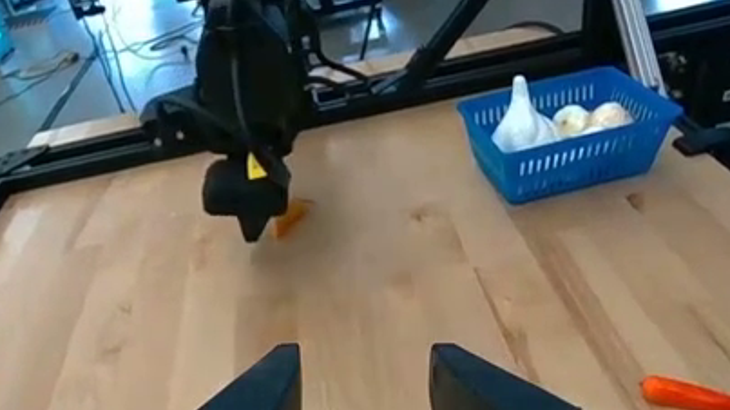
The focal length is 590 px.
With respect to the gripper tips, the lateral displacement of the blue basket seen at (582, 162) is 21 cm to the right.
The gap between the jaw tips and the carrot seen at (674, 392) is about 29 cm.
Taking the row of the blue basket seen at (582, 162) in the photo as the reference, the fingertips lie below it.
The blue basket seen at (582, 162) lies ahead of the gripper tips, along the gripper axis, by 39 cm.
